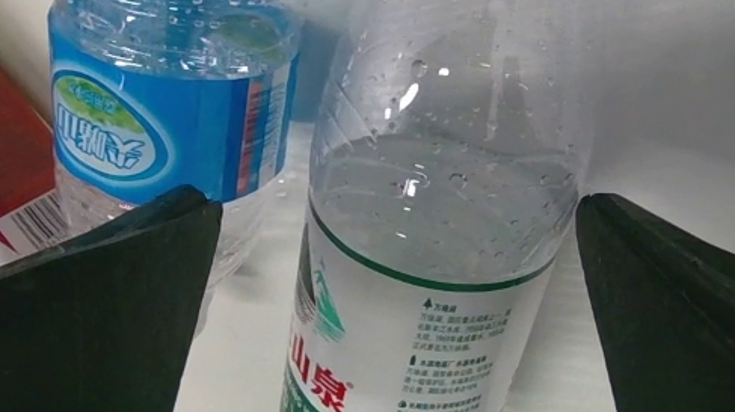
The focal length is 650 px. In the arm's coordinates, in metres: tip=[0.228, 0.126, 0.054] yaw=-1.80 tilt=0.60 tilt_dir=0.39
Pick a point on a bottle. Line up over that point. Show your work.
Bottle: at (452, 138)
Going straight down, the gripper lands at: (394, 200)
Offset right in the picture ~ 0.015 m
Offset up in the picture ~ 0.020 m
Picture right, in the arm's axes = (cos(yaw), sin(yaw)) = (cos(-1.80), sin(-1.80)) = (-0.227, -0.974)
Picture up, in the arm's axes = (-sin(yaw), cos(yaw)) = (0.974, -0.227)
Move = offset right * picture right + offset up * picture up = 0.015 * (-0.227, -0.974) + 0.020 * (0.974, -0.227) = (0.016, -0.019) m
New position = tip + move = (0.228, 0.126) + (0.016, -0.019) = (0.244, 0.107) m
Distance to move = sqrt(0.016**2 + (-0.019)**2) = 0.025 m
Lined up to begin with (within 0.02 m)? 0.025 >= 0.02, so no
